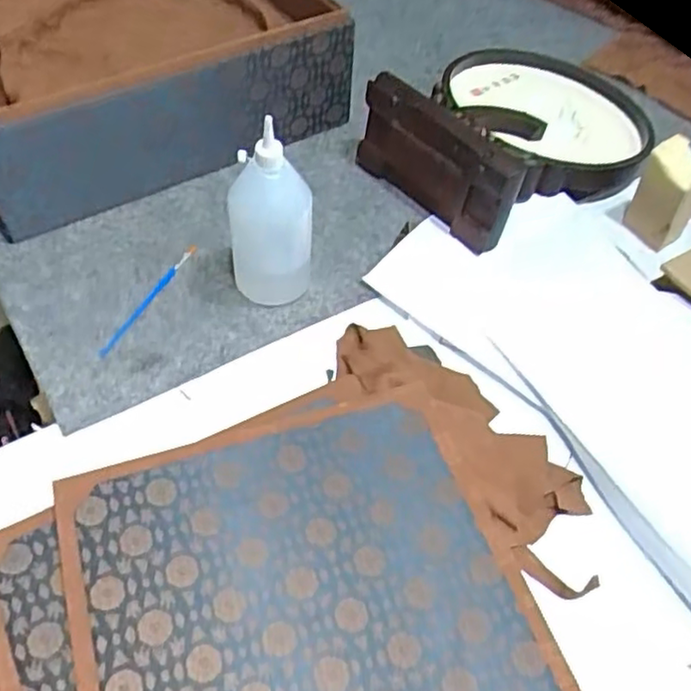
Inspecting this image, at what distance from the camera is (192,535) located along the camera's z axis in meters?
0.539

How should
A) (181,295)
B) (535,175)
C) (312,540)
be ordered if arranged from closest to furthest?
(312,540) → (181,295) → (535,175)

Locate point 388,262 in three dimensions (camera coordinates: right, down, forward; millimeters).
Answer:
(47, -91, 753)

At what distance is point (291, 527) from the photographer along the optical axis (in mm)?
546

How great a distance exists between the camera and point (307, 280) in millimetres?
690

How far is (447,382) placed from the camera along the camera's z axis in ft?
2.187

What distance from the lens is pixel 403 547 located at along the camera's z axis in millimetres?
546

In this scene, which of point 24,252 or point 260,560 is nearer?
point 260,560

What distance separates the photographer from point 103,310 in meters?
0.677

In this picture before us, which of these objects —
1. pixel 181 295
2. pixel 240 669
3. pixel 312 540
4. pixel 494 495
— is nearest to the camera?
pixel 240 669

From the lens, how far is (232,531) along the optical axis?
0.543 m

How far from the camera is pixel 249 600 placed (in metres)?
0.507

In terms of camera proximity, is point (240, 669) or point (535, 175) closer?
point (240, 669)

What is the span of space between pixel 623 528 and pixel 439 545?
177 millimetres

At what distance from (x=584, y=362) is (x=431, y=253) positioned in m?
0.252

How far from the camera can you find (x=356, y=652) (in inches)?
19.38

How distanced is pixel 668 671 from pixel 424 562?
0.208 metres

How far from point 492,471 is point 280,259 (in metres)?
0.280

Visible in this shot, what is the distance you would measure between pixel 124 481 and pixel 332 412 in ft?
0.595

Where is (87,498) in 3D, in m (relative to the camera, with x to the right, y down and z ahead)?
(-0.205, 0.122, 0.546)

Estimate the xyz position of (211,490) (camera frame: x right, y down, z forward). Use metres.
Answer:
(-0.108, 0.117, 0.557)

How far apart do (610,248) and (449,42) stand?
0.424 meters

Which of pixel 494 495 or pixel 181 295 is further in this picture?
pixel 181 295
